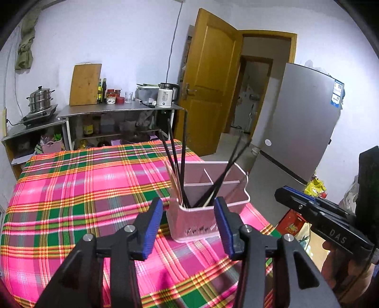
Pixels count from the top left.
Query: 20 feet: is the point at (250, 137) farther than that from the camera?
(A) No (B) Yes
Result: (A) No
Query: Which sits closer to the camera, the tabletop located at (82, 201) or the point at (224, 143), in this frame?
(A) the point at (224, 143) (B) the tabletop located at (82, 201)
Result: (B) the tabletop located at (82, 201)
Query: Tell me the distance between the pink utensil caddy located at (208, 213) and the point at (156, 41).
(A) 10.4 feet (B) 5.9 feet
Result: (B) 5.9 feet
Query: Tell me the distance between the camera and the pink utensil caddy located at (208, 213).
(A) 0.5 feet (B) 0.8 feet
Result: (B) 0.8 feet
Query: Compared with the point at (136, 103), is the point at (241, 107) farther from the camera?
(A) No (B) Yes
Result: (B) Yes
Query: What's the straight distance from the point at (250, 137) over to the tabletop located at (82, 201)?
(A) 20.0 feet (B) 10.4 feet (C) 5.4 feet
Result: (B) 10.4 feet
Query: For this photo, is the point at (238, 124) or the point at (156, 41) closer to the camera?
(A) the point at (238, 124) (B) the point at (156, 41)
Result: (B) the point at (156, 41)
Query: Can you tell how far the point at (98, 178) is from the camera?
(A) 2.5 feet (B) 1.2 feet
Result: (B) 1.2 feet
